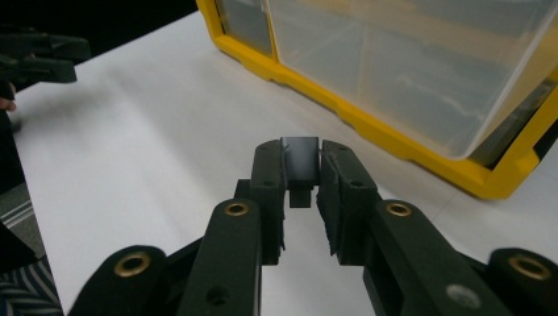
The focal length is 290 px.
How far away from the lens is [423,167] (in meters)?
0.250

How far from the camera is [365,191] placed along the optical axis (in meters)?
0.074

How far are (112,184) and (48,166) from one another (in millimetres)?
95

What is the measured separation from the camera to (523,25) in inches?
5.35

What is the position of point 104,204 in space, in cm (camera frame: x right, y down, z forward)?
(-16.5, 4.5, 27.0)

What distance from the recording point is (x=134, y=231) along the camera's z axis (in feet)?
0.816

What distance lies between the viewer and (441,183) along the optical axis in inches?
9.36

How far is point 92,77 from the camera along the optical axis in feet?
1.395

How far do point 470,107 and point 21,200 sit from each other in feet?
5.095

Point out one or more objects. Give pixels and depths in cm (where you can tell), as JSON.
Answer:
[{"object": "small black block", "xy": [300, 162], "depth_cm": 10.1}, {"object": "pulled-out clear drawer", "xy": [408, 73]}]

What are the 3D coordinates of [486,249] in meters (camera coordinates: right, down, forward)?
(0.147, 0.065, 0.201)

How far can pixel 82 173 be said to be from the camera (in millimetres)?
301

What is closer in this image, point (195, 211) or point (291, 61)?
point (195, 211)

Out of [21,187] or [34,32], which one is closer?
[34,32]

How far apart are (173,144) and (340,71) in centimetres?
18.9

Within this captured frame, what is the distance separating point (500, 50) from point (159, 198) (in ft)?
0.898

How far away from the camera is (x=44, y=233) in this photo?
0.846ft

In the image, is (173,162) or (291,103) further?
(291,103)
